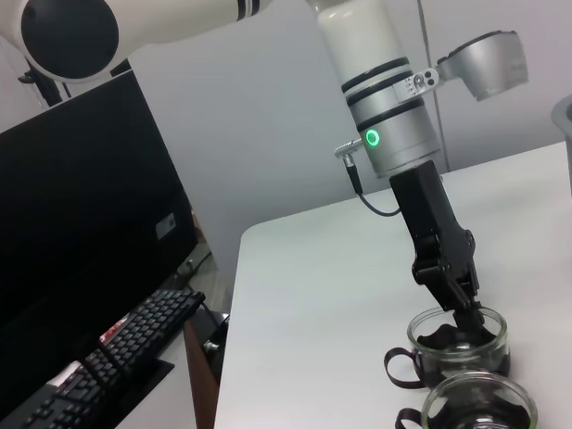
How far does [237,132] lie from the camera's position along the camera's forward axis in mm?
850

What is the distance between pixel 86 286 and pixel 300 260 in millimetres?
352

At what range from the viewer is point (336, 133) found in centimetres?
83.2

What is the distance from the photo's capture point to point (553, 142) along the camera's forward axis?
0.810 meters

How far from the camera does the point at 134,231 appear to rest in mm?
919

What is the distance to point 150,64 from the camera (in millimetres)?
814

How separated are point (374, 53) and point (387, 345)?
0.266m

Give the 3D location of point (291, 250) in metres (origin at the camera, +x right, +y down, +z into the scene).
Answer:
(0.007, 0.047, 0.727)

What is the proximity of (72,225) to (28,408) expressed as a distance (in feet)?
0.952

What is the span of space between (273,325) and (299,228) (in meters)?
0.199

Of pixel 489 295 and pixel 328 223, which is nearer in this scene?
pixel 489 295

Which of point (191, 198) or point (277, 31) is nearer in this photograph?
point (277, 31)

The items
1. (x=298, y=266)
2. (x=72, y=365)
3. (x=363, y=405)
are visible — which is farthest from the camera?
(x=72, y=365)

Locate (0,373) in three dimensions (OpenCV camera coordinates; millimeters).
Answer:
(-367, 205, 732)

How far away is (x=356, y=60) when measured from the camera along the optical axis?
16.22 inches

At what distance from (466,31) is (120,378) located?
70.9cm

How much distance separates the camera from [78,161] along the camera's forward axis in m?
0.814

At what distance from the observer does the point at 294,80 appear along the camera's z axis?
799mm

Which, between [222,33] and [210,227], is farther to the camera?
[210,227]

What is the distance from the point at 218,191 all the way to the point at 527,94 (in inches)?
18.84

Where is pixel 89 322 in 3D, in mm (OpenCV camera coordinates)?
(-296, 163, 855)

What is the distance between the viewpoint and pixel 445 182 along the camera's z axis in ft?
2.478

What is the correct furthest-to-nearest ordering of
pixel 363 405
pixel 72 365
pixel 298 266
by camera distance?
pixel 72 365
pixel 298 266
pixel 363 405
